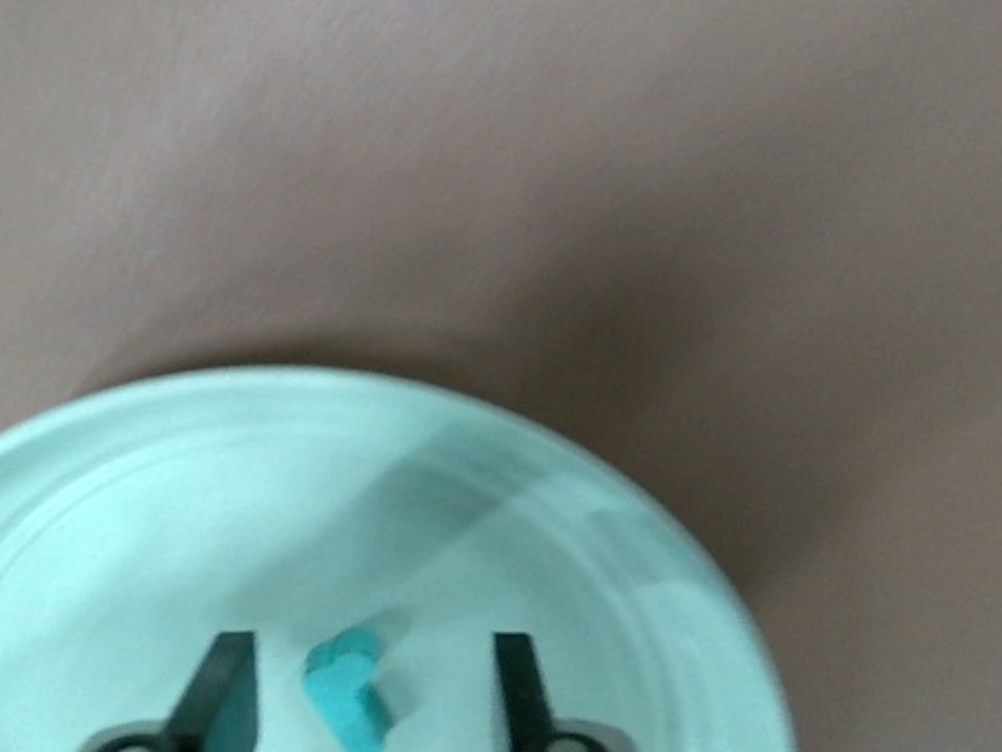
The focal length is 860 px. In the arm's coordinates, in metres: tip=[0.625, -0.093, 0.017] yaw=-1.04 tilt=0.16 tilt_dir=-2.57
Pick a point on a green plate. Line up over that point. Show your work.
Green plate: at (36, 604)
Where the gripper would land: (375, 636)
Offset right in the picture ≈ -0.069 m
Offset up in the picture ≈ 0.010 m
Picture right, in the arm's axes = (cos(yaw), sin(yaw)) = (cos(-1.04), sin(-1.04)) = (0.506, -0.862)
Picture up, in the arm's axes = (-sin(yaw), cos(yaw)) = (0.862, 0.506)
Move = offset right * picture right + offset up * picture up = -0.069 * (0.506, -0.862) + 0.010 * (0.862, 0.506) = (-0.026, 0.065) m
Target = tip + move = (0.625, -0.093) + (-0.026, 0.065) = (0.599, -0.028) m
Length of the move = sqrt((-0.026)^2 + 0.065^2) = 0.070 m
Lined up before the move (within 0.02 m)? 0.070 >= 0.02, so no
